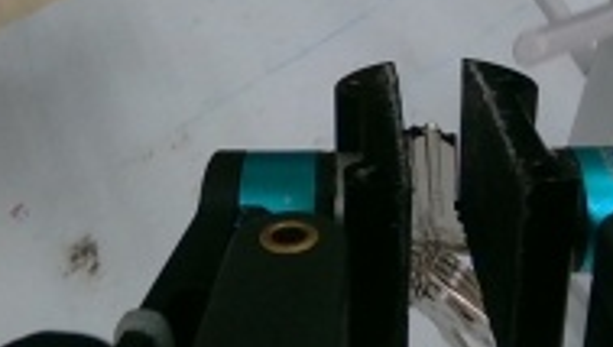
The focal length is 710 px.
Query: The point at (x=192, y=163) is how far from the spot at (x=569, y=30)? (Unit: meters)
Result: 0.28 metres
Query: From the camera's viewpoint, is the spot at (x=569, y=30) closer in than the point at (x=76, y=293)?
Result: Yes
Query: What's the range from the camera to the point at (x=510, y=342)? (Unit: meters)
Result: 0.09 metres
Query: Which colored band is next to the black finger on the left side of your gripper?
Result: a teal band
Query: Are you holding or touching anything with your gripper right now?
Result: There is a clear, shiny object between your black fingers, though it's hard to tell whether both are gripping it.
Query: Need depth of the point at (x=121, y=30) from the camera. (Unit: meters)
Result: 0.45 metres
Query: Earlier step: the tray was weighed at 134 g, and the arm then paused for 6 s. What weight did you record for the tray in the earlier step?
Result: 134 g
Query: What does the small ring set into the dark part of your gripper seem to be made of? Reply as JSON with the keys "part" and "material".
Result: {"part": "small ring", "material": "brass-coloured metal"}
